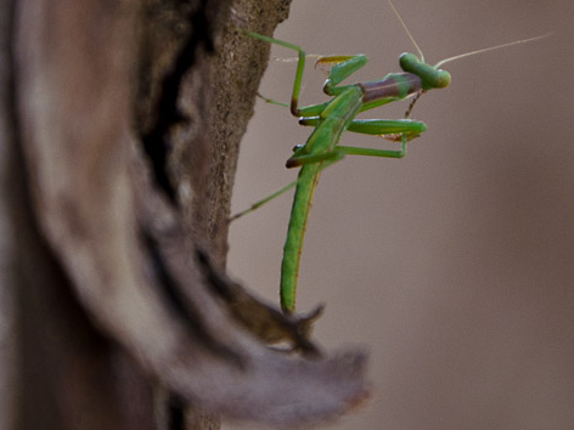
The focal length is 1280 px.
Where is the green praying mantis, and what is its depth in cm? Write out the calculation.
Pixel: (349, 122)
Opposite edges: (282, 309), (414, 40)
Apparent size = √((414 - 282)² + (309 - 40)²) = 300 px
Real size ≈ 4.8 cm
Distance from the camera = focal length × real size / apparent size = 1280 × 4.8 / 300 = 20.5 cm
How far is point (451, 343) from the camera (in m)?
0.300
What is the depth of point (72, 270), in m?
0.104
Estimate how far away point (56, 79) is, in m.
0.103
